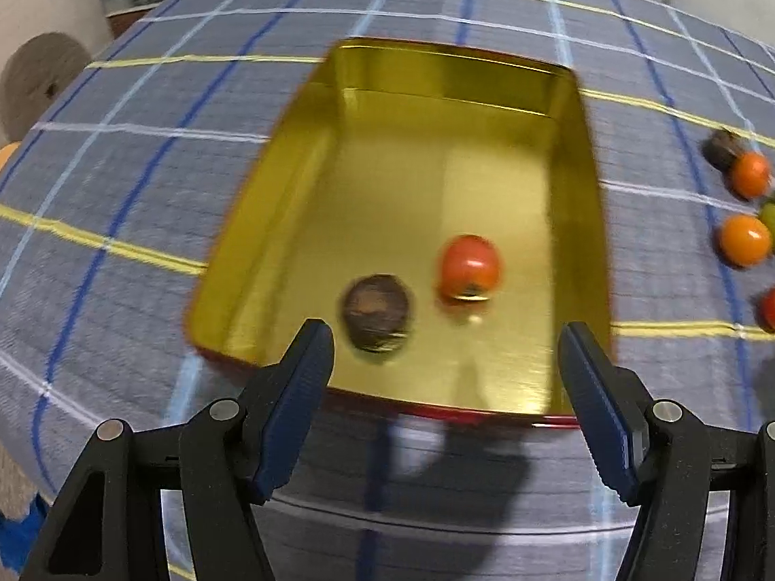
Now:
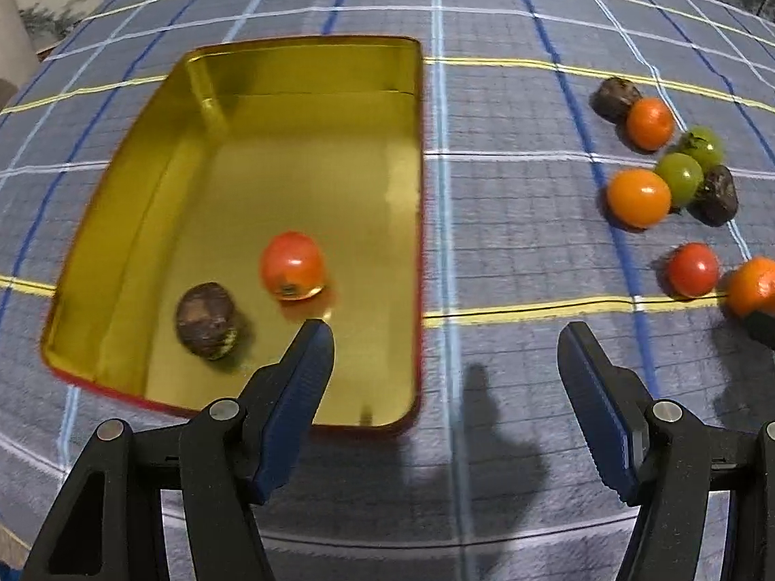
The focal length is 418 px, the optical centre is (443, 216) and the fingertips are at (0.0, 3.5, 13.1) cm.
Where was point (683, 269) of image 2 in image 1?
out of view
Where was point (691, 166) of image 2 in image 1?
out of view
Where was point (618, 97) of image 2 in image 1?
[726, 148]
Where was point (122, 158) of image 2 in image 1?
[278, 134]
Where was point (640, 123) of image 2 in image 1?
[745, 174]
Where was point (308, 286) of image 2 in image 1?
[488, 289]
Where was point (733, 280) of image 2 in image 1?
out of view
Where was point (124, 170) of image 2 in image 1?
[276, 147]
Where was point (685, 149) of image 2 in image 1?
out of view
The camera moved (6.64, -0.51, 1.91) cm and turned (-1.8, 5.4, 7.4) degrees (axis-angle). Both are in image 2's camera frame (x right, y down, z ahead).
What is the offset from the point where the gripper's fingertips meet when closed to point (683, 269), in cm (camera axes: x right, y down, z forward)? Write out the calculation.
In image 1: out of view, so can't triangulate
Estimated depth ≈ 19.6 cm
Right of the camera ≈ 12.9 cm
Down from the camera ≈ 2.9 cm
Offset = (right, down, depth) - fingertips = (12.9, 2.9, 19.6) - (0.0, 3.5, 13.1) = (12.9, -0.6, 6.5) cm
Between the fingers? no
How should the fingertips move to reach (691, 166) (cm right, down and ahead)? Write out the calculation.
In image 1: out of view, so can't triangulate
Estimated depth ≈ 22.8 cm
Right of the camera ≈ 15.6 cm
Down from the camera ≈ -3.1 cm
Offset = (right, down, depth) - fingertips = (15.6, -3.1, 22.8) - (0.0, 3.5, 13.1) = (15.6, -6.6, 9.7) cm
Between the fingers? no
